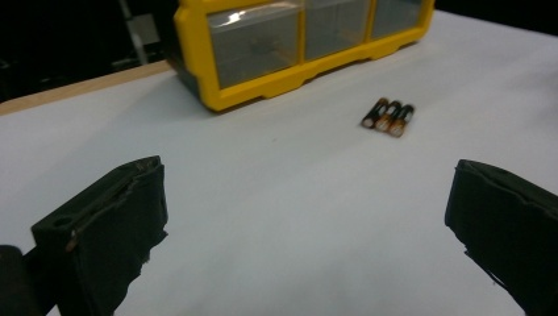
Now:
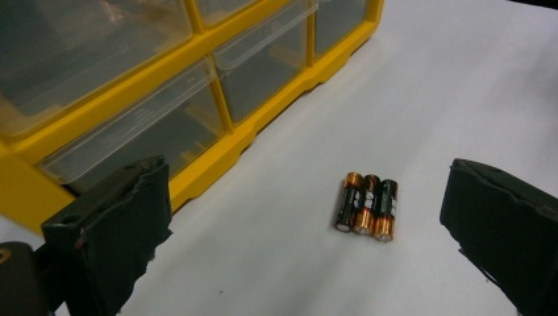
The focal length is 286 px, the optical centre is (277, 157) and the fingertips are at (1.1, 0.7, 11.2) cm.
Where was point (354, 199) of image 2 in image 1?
[379, 109]
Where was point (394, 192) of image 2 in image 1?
[410, 111]
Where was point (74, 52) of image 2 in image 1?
out of view
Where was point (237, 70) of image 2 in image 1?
[318, 13]
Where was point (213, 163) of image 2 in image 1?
[283, 78]
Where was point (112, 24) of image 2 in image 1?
out of view
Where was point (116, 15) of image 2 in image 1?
out of view
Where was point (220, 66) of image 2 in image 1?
[308, 4]
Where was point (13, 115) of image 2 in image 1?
out of view
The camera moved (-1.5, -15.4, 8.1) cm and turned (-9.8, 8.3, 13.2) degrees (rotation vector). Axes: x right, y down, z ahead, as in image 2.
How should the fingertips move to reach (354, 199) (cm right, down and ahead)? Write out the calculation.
Same point in image 1: (379, 109)
Lens distortion: small
With the camera's turn undone = (379, 109) rotated by (9.8, -8.3, -13.2) degrees = (319, 42)
Shift in y = 42 - 199 = -157 px
Pixels from centre = 42 - 157 = -115 px
Depth = (focal length * move down - pixels from centre * move ahead) / shift = (286 * (-15.4) - (-115) * 8.1) / (-157) = (-4404.4 - (-931.5)) / (-157) = -3472.9 / (-157) = 22.1 cm
Right of the camera = (x - centre x) * depth / focal length = (354 - 277) * 22.1 / 286 = 6.0 cm
Down from the camera = (y - centre y) * depth / focal length = (199 - 157) * 22.1 / 286 = 3.2 cm
From the fingertips = (right, down, depth) - fingertips = (6.0, 3.2, 22.1) - (1.1, 0.7, 11.2) = (4.9, 2.5, 10.9) cm
Would closing now pinch that exact spot? no
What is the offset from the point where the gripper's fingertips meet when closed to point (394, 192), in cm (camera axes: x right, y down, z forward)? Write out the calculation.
Same point in image 1: (410, 111)
Lens distortion: small
With the camera's turn undone = (410, 111) rotated by (9.8, -8.3, -13.2) degrees = (349, 38)
Shift in y = 38 - 192 = -154 px
Pixels from centre = 38 - 157 = -119 px
Depth = (focal length * move down - pixels from centre * move ahead) / shift = (286 * (-15.4) - (-119) * 8.1) / (-154) = (-4404.4 - (-963.9)) / (-154) = -3440.5 / (-154) = 22.3 cm
Right of the camera = (x - centre x) * depth / focal length = (394 - 277) * 22.3 / 286 = 9.1 cm
Down from the camera = (y - centre y) * depth / focal length = (192 - 157) * 22.3 / 286 = 2.7 cm
From the fingertips = (right, down, depth) - fingertips = (9.1, 2.7, 22.3) - (1.1, 0.7, 11.2) = (8.0, 2.0, 11.1) cm
Would closing now pinch that exact spot? no
